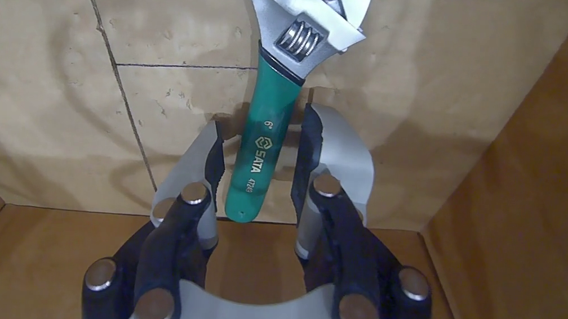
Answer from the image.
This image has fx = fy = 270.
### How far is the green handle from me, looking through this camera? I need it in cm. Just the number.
12.0

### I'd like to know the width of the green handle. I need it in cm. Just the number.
1.8

